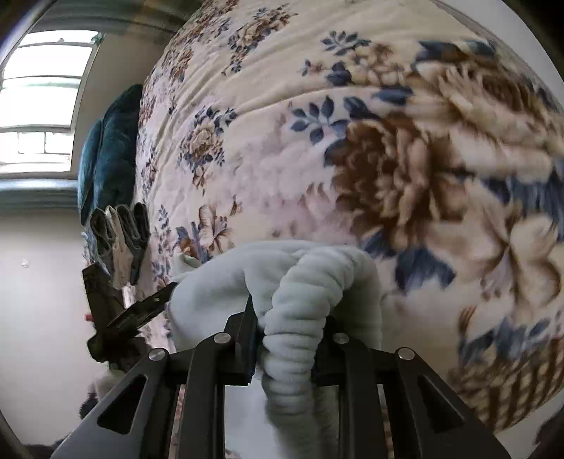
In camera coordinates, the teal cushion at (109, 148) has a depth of 80.4 centimeters.
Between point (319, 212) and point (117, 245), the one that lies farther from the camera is point (117, 245).
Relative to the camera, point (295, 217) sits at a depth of 29.0 centimeters.
